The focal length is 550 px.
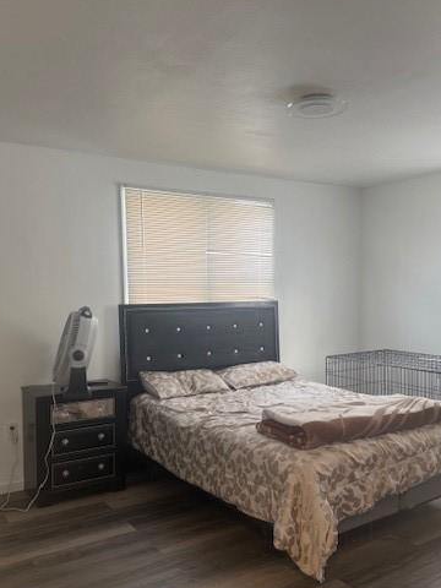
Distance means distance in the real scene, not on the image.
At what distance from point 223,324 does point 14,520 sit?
2.18 m

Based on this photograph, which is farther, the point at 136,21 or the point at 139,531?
the point at 139,531

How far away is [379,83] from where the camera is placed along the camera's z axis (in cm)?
276

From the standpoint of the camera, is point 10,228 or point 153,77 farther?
point 10,228

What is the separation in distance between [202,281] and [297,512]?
251cm

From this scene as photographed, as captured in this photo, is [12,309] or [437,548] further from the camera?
[12,309]

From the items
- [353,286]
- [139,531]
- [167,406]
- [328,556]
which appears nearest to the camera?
[328,556]

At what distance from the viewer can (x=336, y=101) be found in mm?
2992

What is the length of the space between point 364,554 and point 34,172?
3.25 meters

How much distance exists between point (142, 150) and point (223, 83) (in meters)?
1.44

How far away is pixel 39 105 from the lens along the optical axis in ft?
10.1

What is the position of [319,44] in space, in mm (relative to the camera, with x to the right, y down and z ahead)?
(405, -1020, 2322)

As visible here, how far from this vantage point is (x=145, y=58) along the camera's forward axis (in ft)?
8.06

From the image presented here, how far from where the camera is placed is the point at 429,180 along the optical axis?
16.4 ft

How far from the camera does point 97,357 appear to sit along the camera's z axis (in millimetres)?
4225

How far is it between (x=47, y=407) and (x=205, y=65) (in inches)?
90.3

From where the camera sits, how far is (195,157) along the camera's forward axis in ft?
14.1

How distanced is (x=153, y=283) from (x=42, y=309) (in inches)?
35.7

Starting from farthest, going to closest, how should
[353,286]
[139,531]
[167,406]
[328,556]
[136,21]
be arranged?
[353,286]
[167,406]
[139,531]
[328,556]
[136,21]

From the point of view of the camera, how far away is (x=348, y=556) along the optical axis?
9.19 ft

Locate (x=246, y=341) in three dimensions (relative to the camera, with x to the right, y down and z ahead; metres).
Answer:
(0.23, 0.41, 4.82)

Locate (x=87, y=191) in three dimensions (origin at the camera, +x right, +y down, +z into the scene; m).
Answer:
(-0.99, -0.76, 4.21)

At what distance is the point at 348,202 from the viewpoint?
565 centimetres
